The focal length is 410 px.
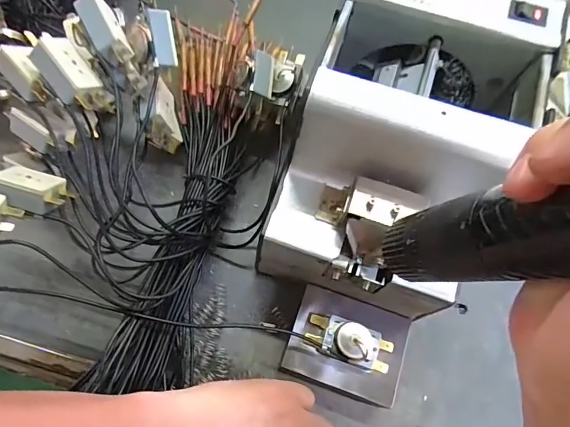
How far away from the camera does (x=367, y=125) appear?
9.23 inches

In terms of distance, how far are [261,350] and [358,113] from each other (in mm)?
187

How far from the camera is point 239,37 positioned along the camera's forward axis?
33.8cm

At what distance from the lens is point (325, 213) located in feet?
0.89

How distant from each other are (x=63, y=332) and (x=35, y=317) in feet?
0.09

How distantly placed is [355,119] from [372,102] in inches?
0.46

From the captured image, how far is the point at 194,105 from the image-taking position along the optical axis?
13.81 inches

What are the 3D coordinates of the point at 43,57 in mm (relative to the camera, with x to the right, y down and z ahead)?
(-153, -99, 249)

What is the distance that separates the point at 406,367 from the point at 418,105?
0.651 feet

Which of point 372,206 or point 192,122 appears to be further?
point 192,122

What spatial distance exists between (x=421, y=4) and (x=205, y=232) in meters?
0.20

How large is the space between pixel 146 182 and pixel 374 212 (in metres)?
0.21

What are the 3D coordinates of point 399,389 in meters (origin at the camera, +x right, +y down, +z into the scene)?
(0.086, 0.134, 0.311)

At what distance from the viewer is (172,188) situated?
35.4 cm

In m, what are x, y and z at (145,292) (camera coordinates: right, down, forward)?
(-0.098, 0.056, 0.272)

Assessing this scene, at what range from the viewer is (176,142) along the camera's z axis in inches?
13.58

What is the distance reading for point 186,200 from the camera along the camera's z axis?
0.31 metres

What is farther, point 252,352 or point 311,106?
point 252,352

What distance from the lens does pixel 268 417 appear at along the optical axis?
0.758ft

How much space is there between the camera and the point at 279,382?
0.26 meters

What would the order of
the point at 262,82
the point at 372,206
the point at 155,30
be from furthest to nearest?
the point at 262,82 > the point at 155,30 > the point at 372,206

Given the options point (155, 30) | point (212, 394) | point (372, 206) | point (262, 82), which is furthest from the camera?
point (262, 82)

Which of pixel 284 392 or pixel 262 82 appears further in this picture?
pixel 262 82
